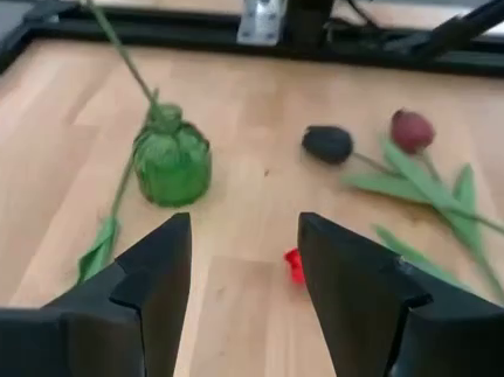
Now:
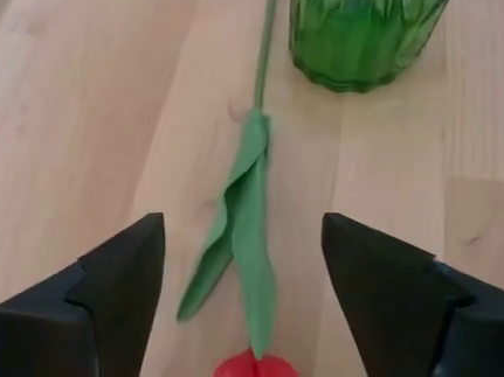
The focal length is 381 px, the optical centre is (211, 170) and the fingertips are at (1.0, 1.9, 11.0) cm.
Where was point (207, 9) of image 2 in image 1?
[95, 155]
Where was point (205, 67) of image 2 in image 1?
[87, 190]
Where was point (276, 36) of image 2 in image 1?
[134, 173]
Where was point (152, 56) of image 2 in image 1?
[55, 183]
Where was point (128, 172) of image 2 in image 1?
[26, 253]
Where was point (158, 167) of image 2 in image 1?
[46, 250]
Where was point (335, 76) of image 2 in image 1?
[161, 199]
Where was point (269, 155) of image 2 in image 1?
[113, 241]
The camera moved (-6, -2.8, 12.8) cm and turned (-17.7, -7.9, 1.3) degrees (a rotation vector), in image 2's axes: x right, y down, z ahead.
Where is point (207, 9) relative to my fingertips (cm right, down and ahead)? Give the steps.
In image 1: (95, 155)
Lens distortion: small
With the camera's turn undone = (95, 155) rotated by (17.7, 7.9, -1.3) degrees = (144, 36)
Disparity in x = 144 - 207 = -63 px
Pixels from centre = 144 - 211 = -67 px
Depth = (focal length × move right - pixels from centre × move ahead) / disparity = (381 × (-6) - (-67) × 12.8) / (-63) = (-2286 - (-857.6)) / (-63) = -1428.4 / (-63) = 22.7 cm
Right of the camera = (x - centre x) × depth / focal length = (207 - 211) × 22.7 / 381 = -0.2 cm
Down from the camera = (y - centre y) × depth / focal length = (9 - 170) × 22.7 / 381 = -9.6 cm
From the fingertips = (right, down, depth) - fingertips = (-0.2, -9.6, 22.7) - (1.0, 1.9, 11.0) = (-1.2, -11.5, 11.7) cm
Between the fingers? no
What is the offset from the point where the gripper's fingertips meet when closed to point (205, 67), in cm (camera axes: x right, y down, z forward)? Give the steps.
In image 1: (87, 190)
Lens distortion: small
With the camera's turn undone = (87, 190) rotated by (17.7, 7.9, -1.3) degrees = (140, 74)
Disparity in x = 140 - 205 = -65 px
Pixels from centre = 140 - 211 = -71 px
Depth = (focal length × move right - pixels from centre × move ahead) / disparity = (381 × (-6) - (-71) × 12.8) / (-65) = (-2286 - (-908.8)) / (-65) = -1377.2 / (-65) = 21.2 cm
Right of the camera = (x - centre x) × depth / focal length = (205 - 211) × 21.2 / 381 = -0.3 cm
Down from the camera = (y - centre y) × depth / focal length = (67 - 170) × 21.2 / 381 = -5.7 cm
From the fingertips = (right, down, depth) - fingertips = (-0.3, -5.7, 21.2) - (1.0, 1.9, 11.0) = (-1.3, -7.6, 10.2) cm
Between the fingers? no
